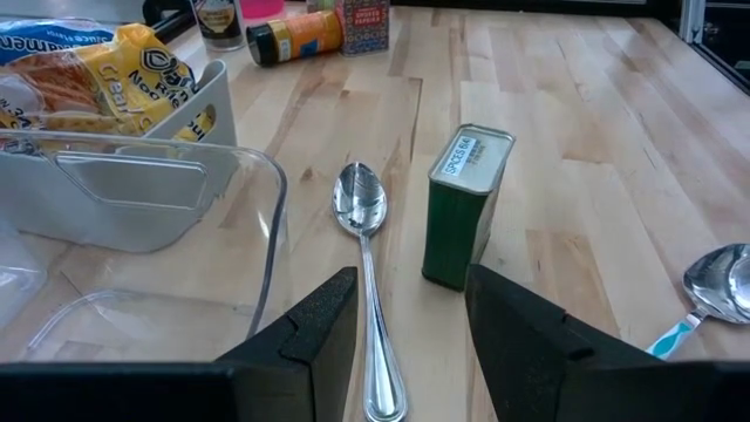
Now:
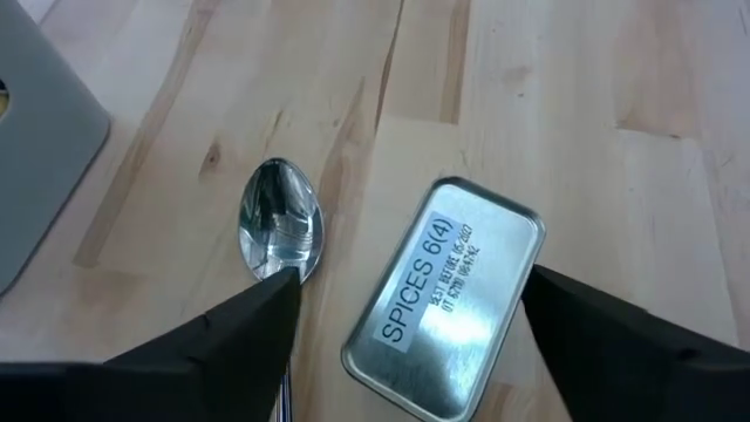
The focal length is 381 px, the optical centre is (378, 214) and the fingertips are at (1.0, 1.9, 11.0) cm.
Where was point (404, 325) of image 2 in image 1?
[455, 168]
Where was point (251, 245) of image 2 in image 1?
[342, 197]
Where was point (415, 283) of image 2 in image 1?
[458, 156]
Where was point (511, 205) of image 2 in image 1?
[497, 133]
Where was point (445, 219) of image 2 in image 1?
[467, 138]
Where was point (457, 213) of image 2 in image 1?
[473, 136]
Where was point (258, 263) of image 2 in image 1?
[346, 210]
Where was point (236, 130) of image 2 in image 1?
[321, 162]
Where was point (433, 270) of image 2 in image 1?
[465, 152]
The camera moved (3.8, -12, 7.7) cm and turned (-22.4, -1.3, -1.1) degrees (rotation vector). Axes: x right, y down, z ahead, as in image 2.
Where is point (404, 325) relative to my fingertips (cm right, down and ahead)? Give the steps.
Same point in image 1: (455, 168)
Lens distortion: small
With the camera's turn undone = (455, 168) rotated by (22.4, 1.3, 1.1) degrees = (478, 2)
Disparity in y = 2 - 325 = -323 px
Pixels from centre = 2 - 214 = -212 px
Depth = (focal length * move down - pixels from centre * move ahead) / disparity = (381 * (-12) - (-212) * 7.7) / (-323) = (-4572 - (-1632.4)) / (-323) = -2939.6 / (-323) = 9.1 cm
Right of the camera = (x - centre x) * depth / focal length = (404 - 378) * 9.1 / 381 = 0.6 cm
Down from the camera = (y - centre y) * depth / focal length = (325 - 214) * 9.1 / 381 = 2.7 cm
Offset = (right, down, depth) - fingertips = (0.6, 2.7, 9.1) - (1.0, 1.9, 11.0) = (-0.4, 0.8, -1.9) cm
Is that point where the fingertips would close? yes
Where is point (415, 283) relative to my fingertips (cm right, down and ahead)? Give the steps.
Same point in image 1: (458, 156)
Lens distortion: small
With the camera's turn undone = (458, 156) rotated by (22.4, 1.3, 1.1) degrees = (483, -14)
Disparity in y = -14 - 283 = -297 px
Pixels from centre = -14 - 214 = -228 px
Depth = (focal length * move down - pixels from centre * move ahead) / disparity = (381 * (-12) - (-228) * 7.7) / (-297) = (-4572 - (-1755.6)) / (-297) = -2816.4 / (-297) = 9.5 cm
Right of the camera = (x - centre x) * depth / focal length = (415 - 378) * 9.5 / 381 = 0.9 cm
Down from the camera = (y - centre y) * depth / focal length = (283 - 214) * 9.5 / 381 = 1.7 cm
Offset = (right, down, depth) - fingertips = (0.9, 1.7, 9.5) - (1.0, 1.9, 11.0) = (-0.1, -0.2, -1.5) cm
Is that point where the fingertips would close? yes
